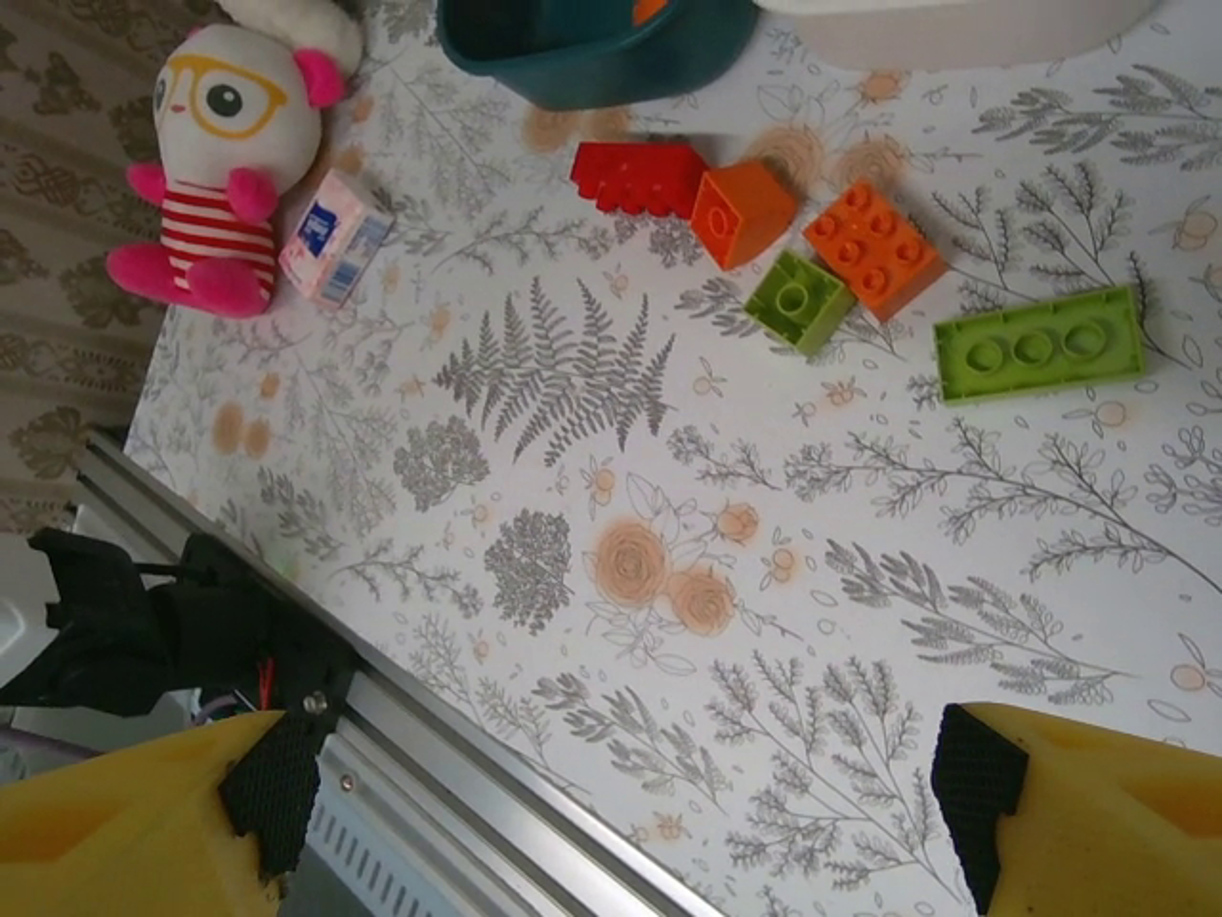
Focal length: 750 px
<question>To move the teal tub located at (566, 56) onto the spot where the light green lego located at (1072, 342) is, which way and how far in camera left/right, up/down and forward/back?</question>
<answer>Right 7.2 inches, down 5.4 inches, back 2.8 inches</answer>
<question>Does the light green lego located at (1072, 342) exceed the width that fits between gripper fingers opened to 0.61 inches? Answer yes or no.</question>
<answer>Yes</answer>
